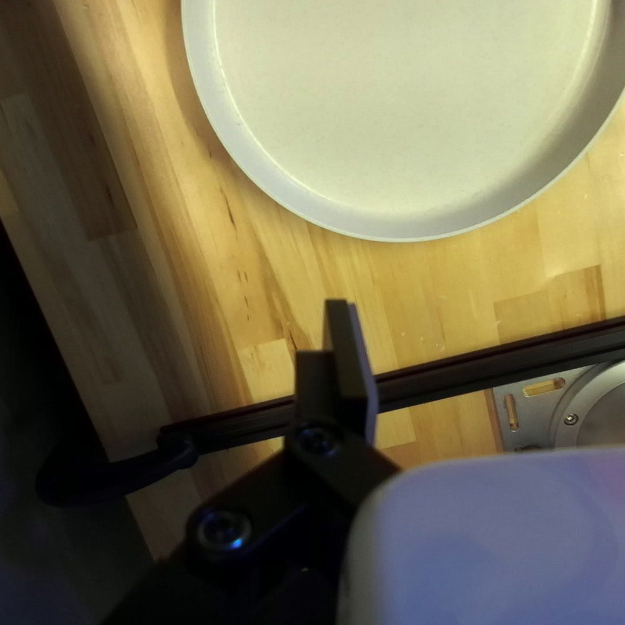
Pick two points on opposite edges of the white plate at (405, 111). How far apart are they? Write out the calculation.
Actual size ≈ 22.5 cm
Edges: (210, 120), (606, 120)
Size in pixels = 606 - 210 = 396 px
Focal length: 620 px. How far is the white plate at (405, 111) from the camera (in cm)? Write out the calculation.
Distance from the camera = focal length × actual size / size in pixels = 620 × 22.5 / 396 = 35.2 cm
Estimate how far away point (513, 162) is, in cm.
37.1
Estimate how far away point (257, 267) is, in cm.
40.2
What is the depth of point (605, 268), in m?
0.395
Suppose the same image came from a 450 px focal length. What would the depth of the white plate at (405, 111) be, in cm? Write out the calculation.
Distance from the camera = focal length × actual size / size in pixels = 450 × 22.5 / 396 = 25.6 cm
